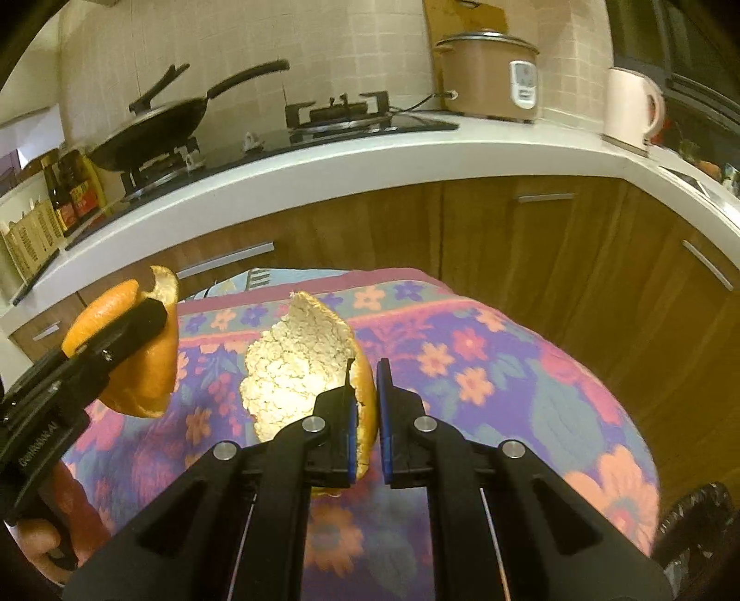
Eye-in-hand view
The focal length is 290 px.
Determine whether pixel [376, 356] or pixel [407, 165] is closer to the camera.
pixel [376, 356]

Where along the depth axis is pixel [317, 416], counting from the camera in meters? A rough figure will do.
0.08 m

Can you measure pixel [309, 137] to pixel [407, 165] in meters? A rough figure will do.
0.17 m

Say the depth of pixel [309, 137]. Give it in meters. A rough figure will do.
0.37 m

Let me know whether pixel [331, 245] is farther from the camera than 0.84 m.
no

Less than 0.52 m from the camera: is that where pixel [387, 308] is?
yes

